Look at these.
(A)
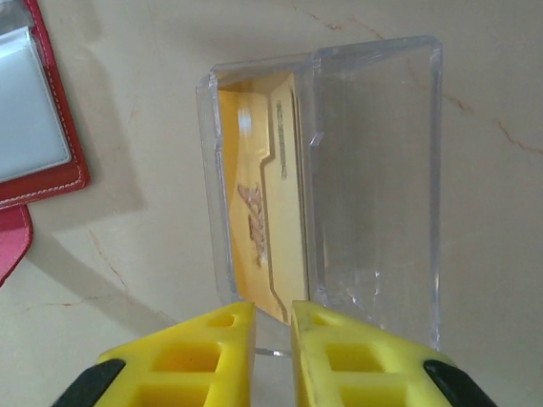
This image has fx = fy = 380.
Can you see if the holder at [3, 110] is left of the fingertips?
Yes
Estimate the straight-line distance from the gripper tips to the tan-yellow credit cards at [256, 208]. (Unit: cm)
5.4 centimetres
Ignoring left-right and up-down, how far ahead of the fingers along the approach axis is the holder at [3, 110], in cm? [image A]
9.7 centimetres
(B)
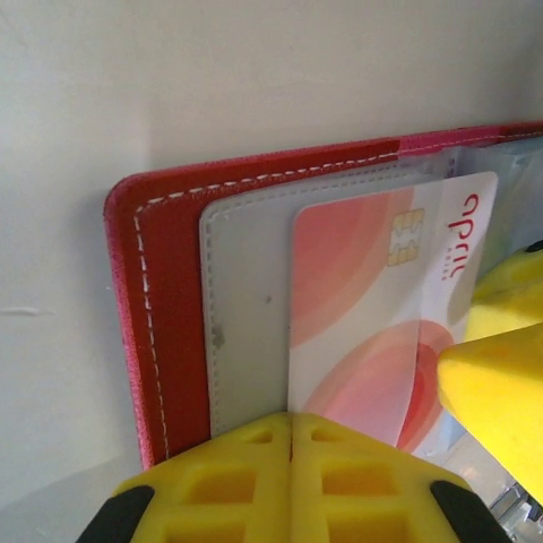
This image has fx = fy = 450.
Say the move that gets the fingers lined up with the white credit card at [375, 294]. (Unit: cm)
Right by 1.7 centimetres, up by 2.8 centimetres
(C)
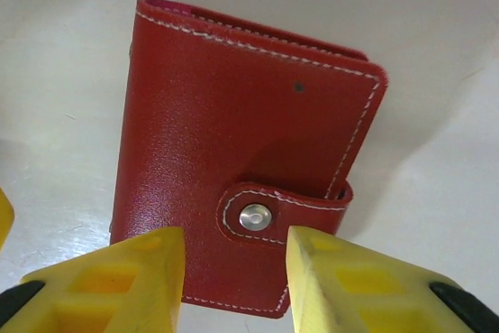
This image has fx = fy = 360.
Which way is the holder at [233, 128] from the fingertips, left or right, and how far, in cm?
Left by 0.1 centimetres
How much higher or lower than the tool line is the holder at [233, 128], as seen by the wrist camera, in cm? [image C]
Up by 2.5 centimetres
